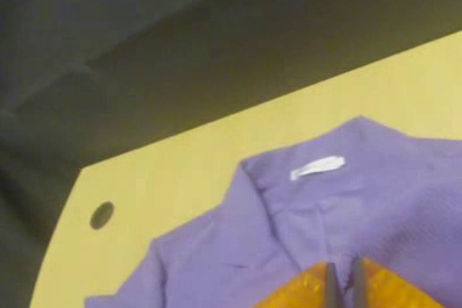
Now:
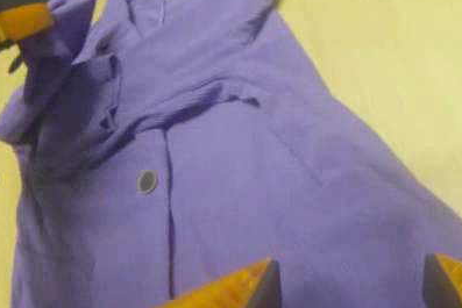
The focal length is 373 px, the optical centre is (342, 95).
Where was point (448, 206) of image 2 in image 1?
out of view
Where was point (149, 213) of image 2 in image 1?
out of view
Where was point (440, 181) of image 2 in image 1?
out of view
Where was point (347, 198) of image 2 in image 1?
out of view
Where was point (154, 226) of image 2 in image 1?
out of view
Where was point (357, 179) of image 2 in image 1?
out of view
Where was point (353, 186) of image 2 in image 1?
out of view
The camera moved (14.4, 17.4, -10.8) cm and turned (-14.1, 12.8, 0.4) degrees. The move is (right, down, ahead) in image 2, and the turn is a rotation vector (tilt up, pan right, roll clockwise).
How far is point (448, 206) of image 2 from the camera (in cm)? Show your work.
Match in image 1: out of view, so can't triangulate
Depth by eye: about 21.8 cm
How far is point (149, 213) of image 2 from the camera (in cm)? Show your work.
Match in image 1: out of view, so can't triangulate
Depth by eye: about 24.7 cm
